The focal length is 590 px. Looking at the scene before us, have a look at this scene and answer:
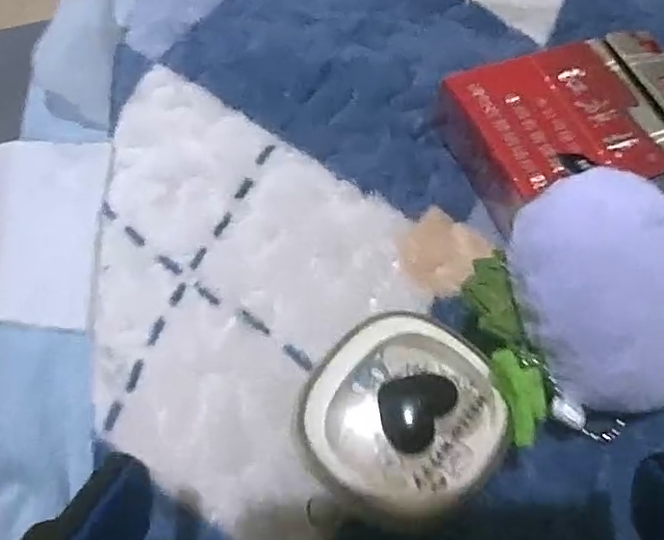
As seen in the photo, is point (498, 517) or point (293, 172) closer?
point (498, 517)

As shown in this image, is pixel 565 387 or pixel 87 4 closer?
pixel 565 387

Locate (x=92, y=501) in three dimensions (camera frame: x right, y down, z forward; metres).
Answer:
(-0.041, 0.038, 0.089)

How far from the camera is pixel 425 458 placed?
0.112m

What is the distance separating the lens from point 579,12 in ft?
0.678

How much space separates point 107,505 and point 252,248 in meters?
0.088

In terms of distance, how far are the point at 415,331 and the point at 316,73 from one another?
4.15 inches

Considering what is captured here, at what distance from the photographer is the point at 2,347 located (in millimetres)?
150

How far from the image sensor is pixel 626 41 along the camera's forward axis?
17.1 centimetres

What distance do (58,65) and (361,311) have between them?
5.14 inches

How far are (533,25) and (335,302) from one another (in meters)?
0.134

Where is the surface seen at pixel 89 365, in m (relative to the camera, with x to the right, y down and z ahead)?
(-0.066, 0.025, 0.149)

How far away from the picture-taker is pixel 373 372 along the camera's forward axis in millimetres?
118

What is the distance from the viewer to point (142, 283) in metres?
0.160

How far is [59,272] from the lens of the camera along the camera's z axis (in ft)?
0.527

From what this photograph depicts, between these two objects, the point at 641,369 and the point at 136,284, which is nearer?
the point at 641,369

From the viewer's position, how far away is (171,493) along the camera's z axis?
0.442ft

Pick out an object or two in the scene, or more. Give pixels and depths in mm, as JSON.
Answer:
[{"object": "lilac pompom", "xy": [612, 290], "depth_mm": 118}, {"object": "black heart", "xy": [404, 418], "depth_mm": 114}]
